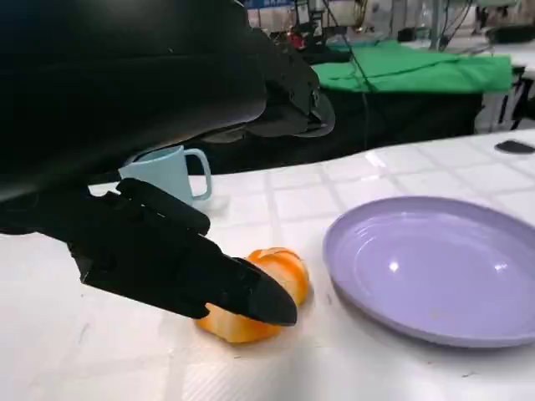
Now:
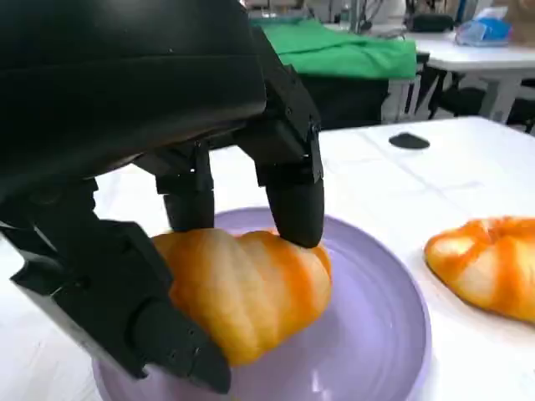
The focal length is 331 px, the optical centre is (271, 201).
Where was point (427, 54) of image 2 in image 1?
[523, 66]
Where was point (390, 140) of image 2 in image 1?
[498, 146]
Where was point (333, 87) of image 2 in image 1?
[428, 102]
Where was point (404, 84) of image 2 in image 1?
[498, 96]
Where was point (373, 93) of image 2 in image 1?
[467, 107]
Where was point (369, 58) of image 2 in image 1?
[464, 74]
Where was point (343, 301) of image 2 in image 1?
[494, 262]
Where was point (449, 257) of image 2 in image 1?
out of view
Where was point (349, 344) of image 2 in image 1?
[507, 289]
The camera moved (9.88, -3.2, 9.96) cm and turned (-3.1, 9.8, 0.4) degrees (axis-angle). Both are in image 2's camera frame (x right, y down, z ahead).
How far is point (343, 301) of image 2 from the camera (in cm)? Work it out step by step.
In image 1: (494, 262)
Lens distortion: small
Without the rotation = (494, 262) rotated by (3.1, -9.8, -0.4) degrees = (419, 238)
Disparity in x = 419 − 343 = 76 px
Pixels from centre = 419 − 271 = 148 px
Depth = (focal length × move right − pixels from centre × move ahead) ÷ disparity = (331 × 9.88 − 148 × 9.96) ÷ 76 = (3270.28 − 1474.08) ÷ 76 = 1796.2 ÷ 76 = 23.6 cm
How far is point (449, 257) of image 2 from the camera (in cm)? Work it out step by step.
In image 1: out of view, so can't triangulate
Depth ≈ 23.3 cm
